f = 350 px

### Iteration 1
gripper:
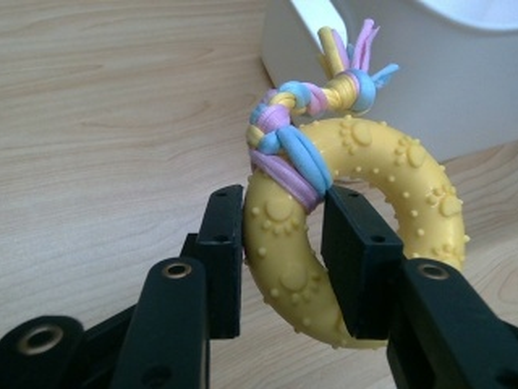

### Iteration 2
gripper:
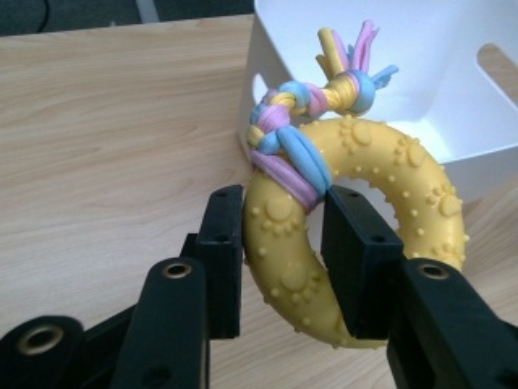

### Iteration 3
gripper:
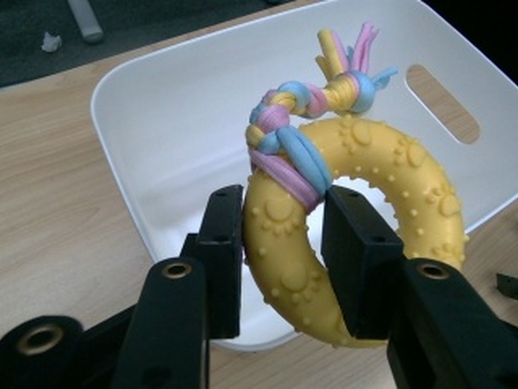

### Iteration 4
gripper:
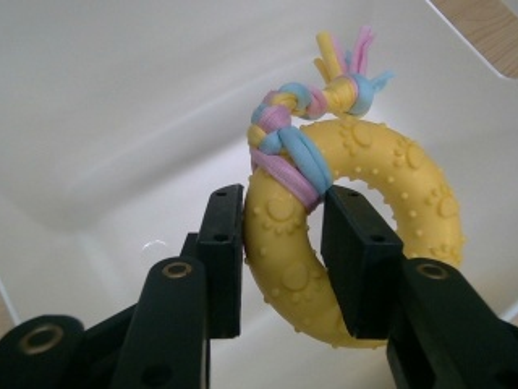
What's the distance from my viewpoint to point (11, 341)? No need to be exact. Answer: 6 cm
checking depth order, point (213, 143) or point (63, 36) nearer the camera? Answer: point (63, 36)
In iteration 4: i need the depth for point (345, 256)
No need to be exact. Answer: 8 cm
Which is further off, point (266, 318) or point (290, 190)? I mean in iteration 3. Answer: point (266, 318)
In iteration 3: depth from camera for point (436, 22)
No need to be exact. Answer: 27 cm
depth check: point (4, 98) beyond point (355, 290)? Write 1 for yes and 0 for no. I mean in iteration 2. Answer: 1
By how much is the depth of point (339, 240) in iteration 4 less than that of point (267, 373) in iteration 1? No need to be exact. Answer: 12 cm
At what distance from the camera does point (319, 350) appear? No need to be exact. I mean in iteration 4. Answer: 22 cm
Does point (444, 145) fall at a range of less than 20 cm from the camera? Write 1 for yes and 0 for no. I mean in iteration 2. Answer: 0
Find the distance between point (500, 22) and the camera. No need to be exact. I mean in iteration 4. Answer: 32 cm
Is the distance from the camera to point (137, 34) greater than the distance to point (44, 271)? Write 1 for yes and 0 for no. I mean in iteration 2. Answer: 1
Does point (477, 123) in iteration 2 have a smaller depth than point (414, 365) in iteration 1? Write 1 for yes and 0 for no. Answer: 0
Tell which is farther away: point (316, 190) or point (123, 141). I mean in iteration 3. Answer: point (123, 141)
